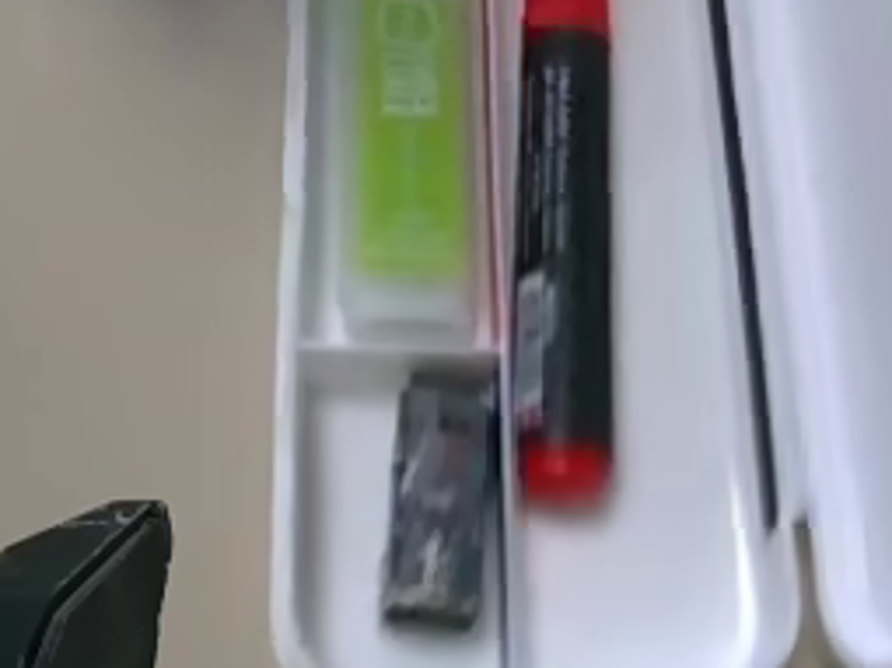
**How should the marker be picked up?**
Grip it across the middle of its barrel and lift it straight up, clear of the divider.

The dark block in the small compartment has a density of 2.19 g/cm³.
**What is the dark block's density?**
2.19 g/cm³

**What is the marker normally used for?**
It is used for writing or drawing bold lines.

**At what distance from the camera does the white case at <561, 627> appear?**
Around 23.7 cm

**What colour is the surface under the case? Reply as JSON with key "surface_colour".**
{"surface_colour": "beige"}

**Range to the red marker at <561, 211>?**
Around 25.5 cm

